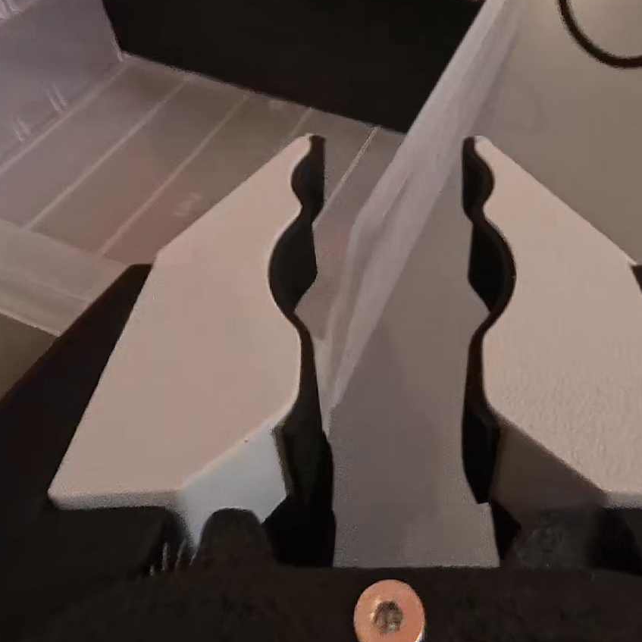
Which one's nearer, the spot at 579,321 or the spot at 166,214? The spot at 579,321.
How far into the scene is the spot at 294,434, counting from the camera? Roughly 77 millimetres.
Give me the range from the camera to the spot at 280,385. Roughly 80 millimetres.
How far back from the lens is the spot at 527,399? Roughly 74 millimetres.
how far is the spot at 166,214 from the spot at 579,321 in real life Roughly 209 millimetres.
